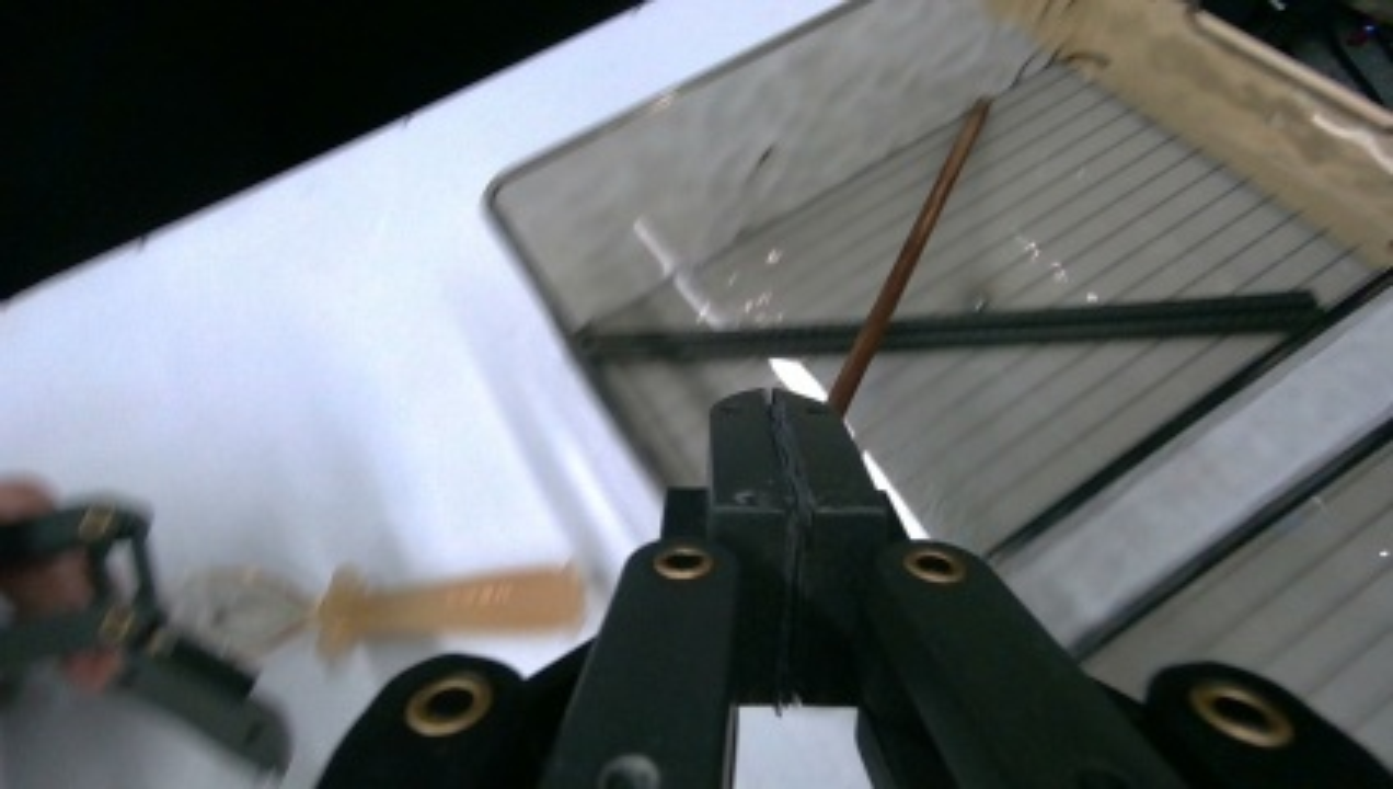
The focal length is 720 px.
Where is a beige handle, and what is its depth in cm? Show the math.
Location: (530, 599)
Edges: (315, 615), (580, 583)
Apparent span = sqrt((580 - 315)^2 + (615 - 583)^2) = 267 px
Physical span ≈ 8.2 cm
Distance = focal length * physical span / apparent span = 720 * 8.2 / 267 = 22.1 cm
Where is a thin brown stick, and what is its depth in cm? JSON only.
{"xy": [891, 281], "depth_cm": 24.6}
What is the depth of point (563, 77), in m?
0.337
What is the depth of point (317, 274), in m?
0.297
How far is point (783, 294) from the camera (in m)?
0.260
